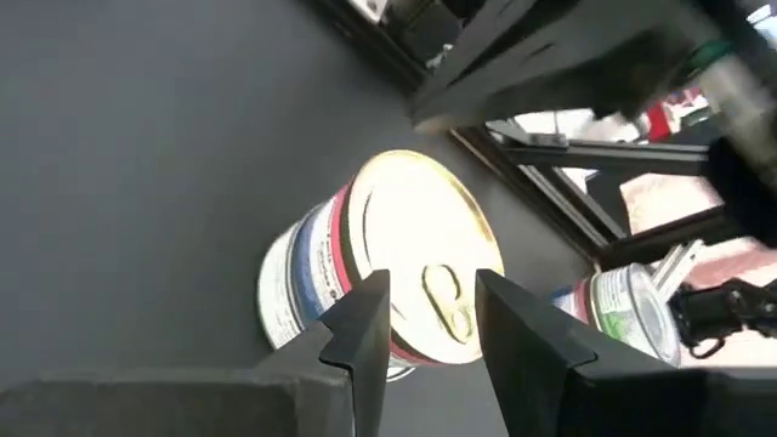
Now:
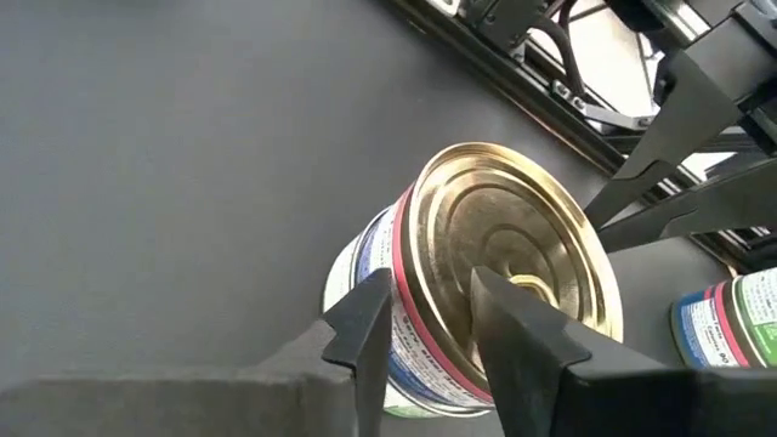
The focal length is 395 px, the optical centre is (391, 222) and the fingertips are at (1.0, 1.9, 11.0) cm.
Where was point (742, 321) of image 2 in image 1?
[595, 310]
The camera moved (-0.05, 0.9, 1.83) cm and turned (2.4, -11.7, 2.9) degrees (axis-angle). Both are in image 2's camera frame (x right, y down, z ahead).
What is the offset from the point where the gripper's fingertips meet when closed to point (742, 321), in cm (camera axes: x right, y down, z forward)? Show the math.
In image 1: (595, 310)
Lens distortion: small, but the point shifts too little to triangulate reliably
Estimated depth ≈ 25.2 cm
Right of the camera ≈ 22.7 cm
Down from the camera ≈ 6.4 cm
From the fingertips = (right, down, depth) − fingertips = (22.7, 6.4, 25.2) − (1.0, 1.9, 11.0) = (21.7, 4.5, 14.2) cm
Would the fingertips close on that exact spot? no
